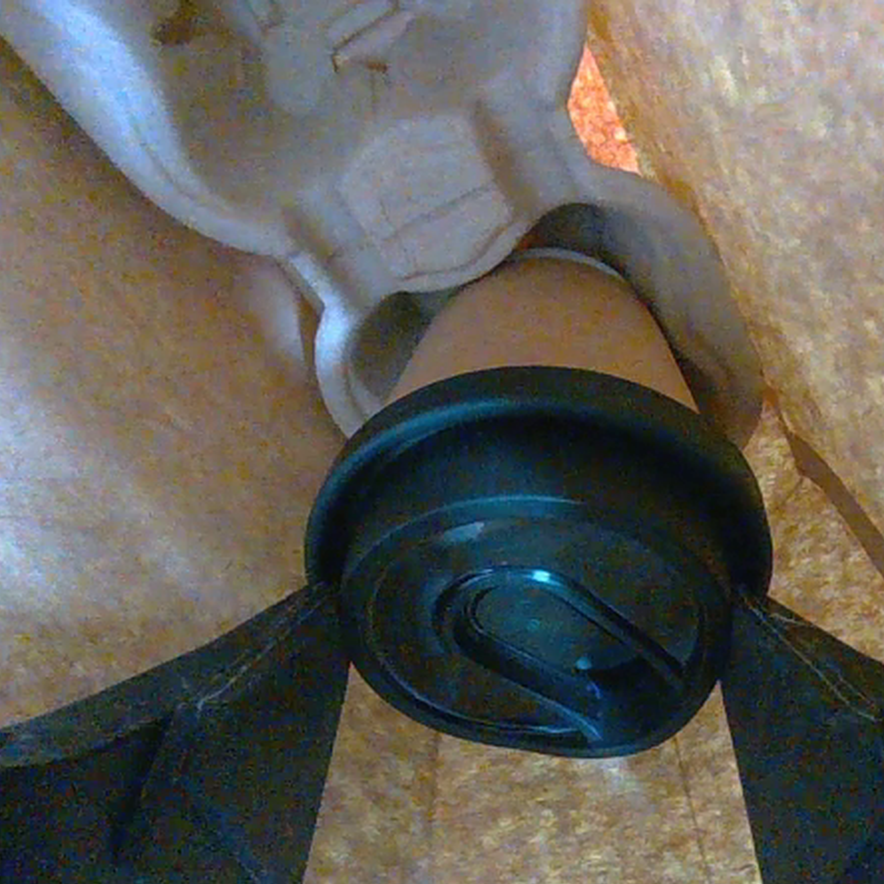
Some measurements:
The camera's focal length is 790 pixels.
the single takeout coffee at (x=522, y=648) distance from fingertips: 1.6 centimetres
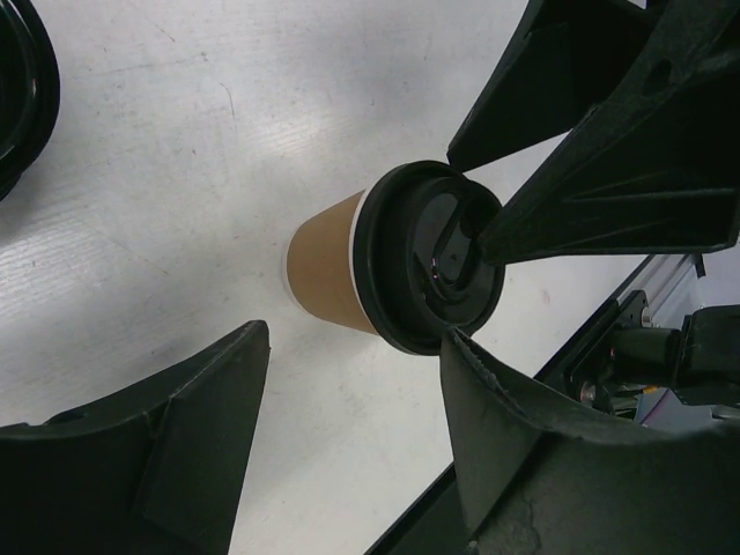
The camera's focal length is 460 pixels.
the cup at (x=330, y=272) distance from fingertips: 6.2 centimetres
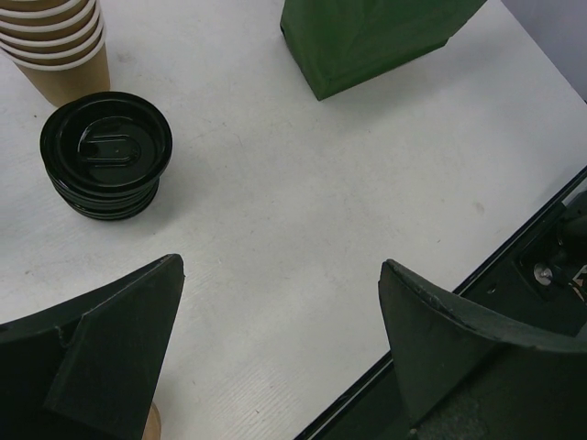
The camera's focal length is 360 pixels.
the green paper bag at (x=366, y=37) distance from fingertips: 30.5 centimetres
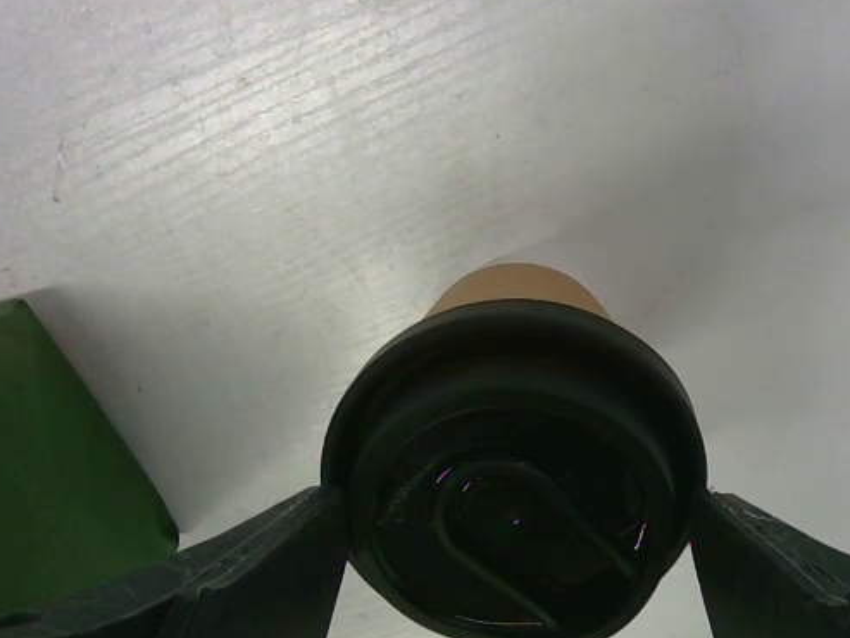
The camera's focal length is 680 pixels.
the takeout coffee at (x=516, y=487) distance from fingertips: 1.7 centimetres
